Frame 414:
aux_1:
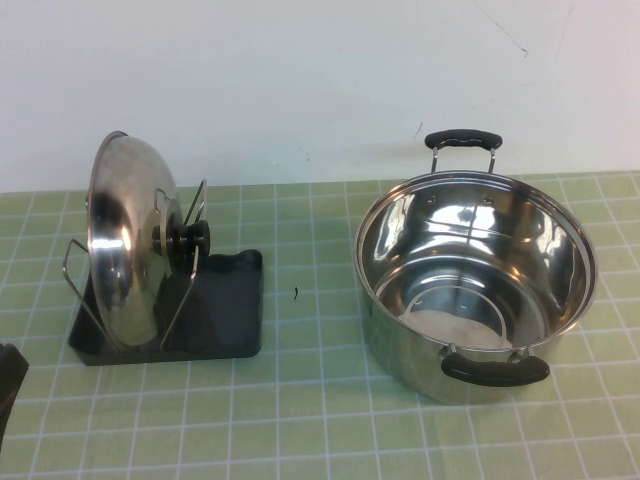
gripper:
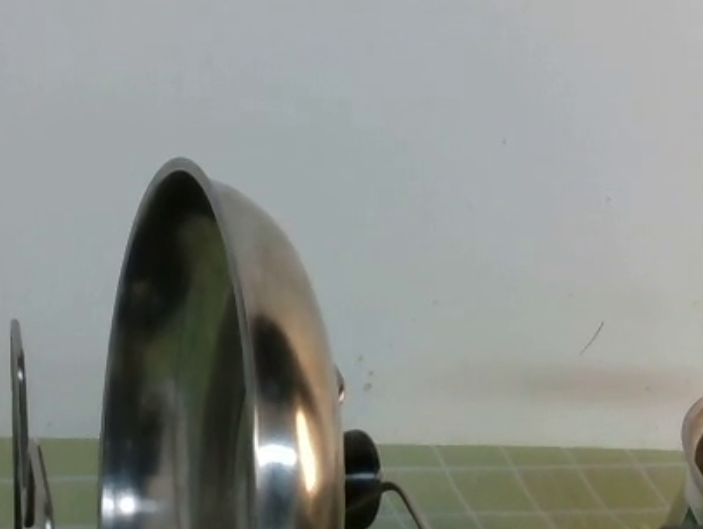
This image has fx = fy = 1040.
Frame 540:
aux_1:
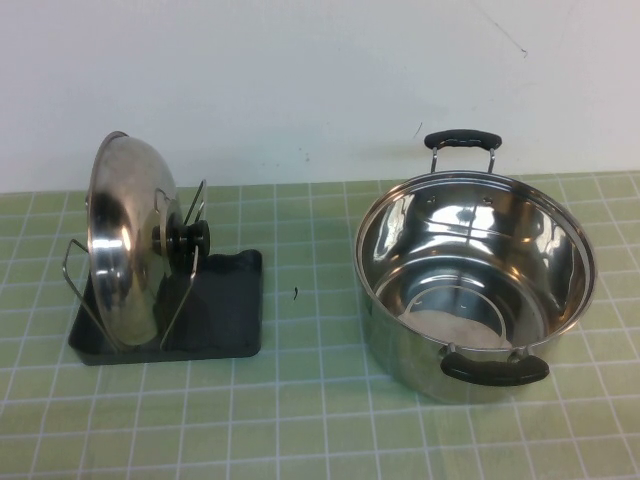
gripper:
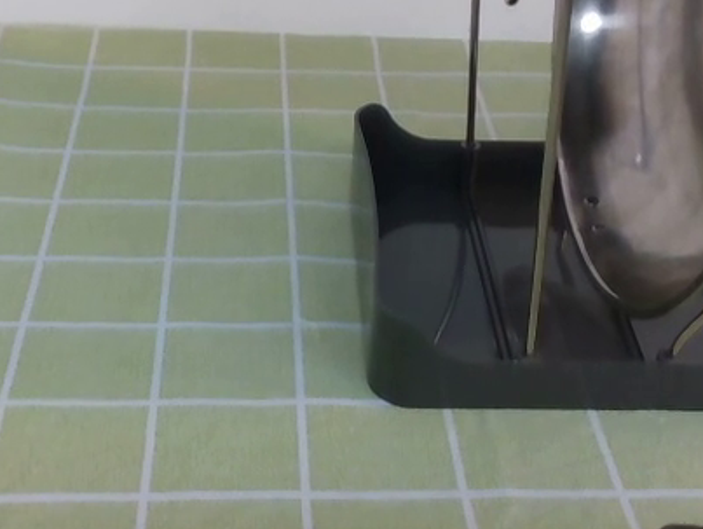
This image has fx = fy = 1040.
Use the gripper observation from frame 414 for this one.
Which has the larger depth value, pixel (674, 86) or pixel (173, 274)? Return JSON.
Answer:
{"answer": "pixel (674, 86)"}
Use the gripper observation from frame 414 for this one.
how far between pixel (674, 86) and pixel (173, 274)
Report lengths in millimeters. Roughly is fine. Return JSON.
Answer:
{"answer_mm": 328}
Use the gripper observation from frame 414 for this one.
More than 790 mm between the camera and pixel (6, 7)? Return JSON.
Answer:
{"answer": false}
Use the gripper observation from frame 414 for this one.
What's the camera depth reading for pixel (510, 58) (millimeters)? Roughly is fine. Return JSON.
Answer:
{"answer_mm": 555}
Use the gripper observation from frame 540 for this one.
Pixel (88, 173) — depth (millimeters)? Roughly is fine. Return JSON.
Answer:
{"answer_mm": 474}
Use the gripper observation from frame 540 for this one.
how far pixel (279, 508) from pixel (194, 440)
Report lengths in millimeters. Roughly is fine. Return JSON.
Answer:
{"answer_mm": 41}
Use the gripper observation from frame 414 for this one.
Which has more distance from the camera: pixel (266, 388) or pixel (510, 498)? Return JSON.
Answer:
{"answer": "pixel (510, 498)"}
